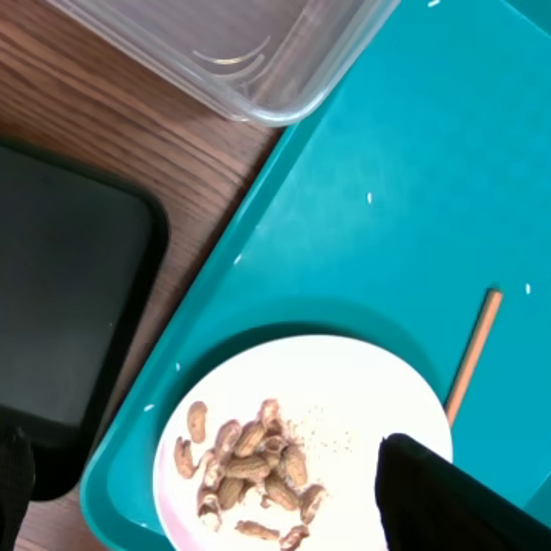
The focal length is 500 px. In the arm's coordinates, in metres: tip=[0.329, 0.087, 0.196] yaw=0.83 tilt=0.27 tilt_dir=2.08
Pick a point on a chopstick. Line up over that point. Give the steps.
Chopstick: at (492, 300)
Spot straight below the gripper: (175, 264)
Error right in the picture: about 0.194 m
Error up in the picture: about -0.023 m
Picture right, in the arm's axes = (cos(yaw), sin(yaw)) = (cos(0.83), sin(0.83)) = (0.675, 0.738)
Picture up, in the arm's axes = (-sin(yaw), cos(yaw)) = (-0.738, 0.675)
Move = error right * picture right + error up * picture up = 0.194 * (0.675, 0.738) + (-0.023) * (-0.738, 0.675) = (0.148, 0.128) m
Goal = tip + move = (0.329, 0.087) + (0.148, 0.128) = (0.477, 0.215) m
Distance to move = sqrt(0.148^2 + 0.128^2) = 0.196 m
Lined up before moving (within 0.02 m)? 0.196 >= 0.02, so no
